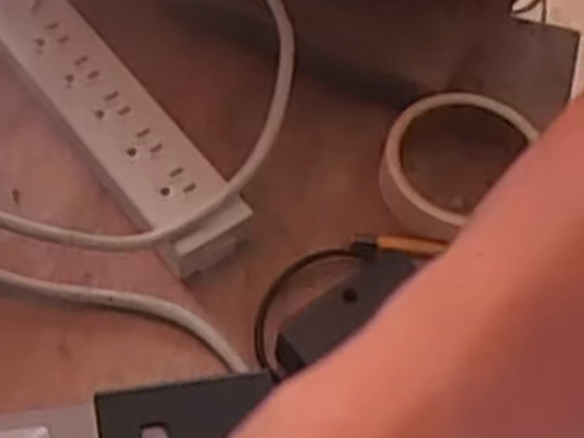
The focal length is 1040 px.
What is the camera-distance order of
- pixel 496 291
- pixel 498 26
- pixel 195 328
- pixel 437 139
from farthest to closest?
1. pixel 498 26
2. pixel 437 139
3. pixel 195 328
4. pixel 496 291

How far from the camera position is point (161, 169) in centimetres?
56.2

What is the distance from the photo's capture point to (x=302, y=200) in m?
0.589

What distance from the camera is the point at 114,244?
525 mm

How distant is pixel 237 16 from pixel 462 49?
5.46 inches

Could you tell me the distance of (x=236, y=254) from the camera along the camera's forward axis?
0.568 metres

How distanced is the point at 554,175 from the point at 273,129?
34.3cm

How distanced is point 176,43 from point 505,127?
0.647 ft

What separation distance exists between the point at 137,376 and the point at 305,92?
0.199 meters

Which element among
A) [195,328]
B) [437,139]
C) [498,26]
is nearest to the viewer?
[195,328]

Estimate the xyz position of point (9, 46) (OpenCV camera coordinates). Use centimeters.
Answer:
(-16.4, -10.1, 59.5)

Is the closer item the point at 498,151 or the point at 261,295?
the point at 261,295

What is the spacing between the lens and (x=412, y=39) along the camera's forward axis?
2.100 feet

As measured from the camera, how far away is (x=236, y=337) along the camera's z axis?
53.8cm

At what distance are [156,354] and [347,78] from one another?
0.204m

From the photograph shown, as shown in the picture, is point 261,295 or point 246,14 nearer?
point 261,295

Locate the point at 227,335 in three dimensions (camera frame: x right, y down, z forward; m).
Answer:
(-0.033, 0.061, 0.538)

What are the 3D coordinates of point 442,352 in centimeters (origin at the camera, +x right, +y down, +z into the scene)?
(2.7, 2.4, 18.9)

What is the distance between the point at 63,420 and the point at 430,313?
0.287 meters

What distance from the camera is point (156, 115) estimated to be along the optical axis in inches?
23.07

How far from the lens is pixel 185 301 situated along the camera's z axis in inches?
21.45

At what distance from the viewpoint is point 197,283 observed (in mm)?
556

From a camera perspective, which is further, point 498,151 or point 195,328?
point 498,151
